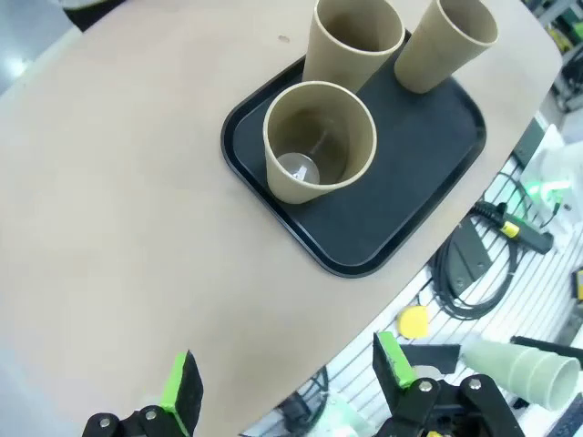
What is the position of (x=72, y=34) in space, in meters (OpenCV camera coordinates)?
(-0.329, -0.285, 0.362)

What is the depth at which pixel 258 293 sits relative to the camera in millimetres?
382

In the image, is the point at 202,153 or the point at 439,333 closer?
the point at 202,153

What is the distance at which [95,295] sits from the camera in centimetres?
35.6

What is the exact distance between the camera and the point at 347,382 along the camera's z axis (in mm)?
534

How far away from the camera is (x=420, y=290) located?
0.558m

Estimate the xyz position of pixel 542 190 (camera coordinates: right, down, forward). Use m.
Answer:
(0.577, -0.072, 0.594)

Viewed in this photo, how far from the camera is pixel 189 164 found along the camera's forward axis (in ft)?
1.239

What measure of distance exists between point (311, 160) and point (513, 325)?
1.945ft

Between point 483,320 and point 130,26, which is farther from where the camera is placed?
point 483,320

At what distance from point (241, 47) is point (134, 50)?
150mm

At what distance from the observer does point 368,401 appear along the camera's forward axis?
534 mm

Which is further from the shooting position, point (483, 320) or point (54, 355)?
point (483, 320)

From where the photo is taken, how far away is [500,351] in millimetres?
457

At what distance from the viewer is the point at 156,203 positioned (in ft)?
1.218

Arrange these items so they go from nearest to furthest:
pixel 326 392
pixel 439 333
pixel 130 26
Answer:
1. pixel 130 26
2. pixel 326 392
3. pixel 439 333

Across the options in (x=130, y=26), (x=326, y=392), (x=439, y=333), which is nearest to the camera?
(x=130, y=26)

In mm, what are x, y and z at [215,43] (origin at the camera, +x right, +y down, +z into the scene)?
(-99, -238, 386)

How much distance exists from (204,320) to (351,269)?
0.613ft

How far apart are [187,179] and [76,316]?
9.14 inches

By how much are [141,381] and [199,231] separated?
0.689 feet

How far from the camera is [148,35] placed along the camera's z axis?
14.81 inches

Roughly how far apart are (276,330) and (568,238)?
0.737m
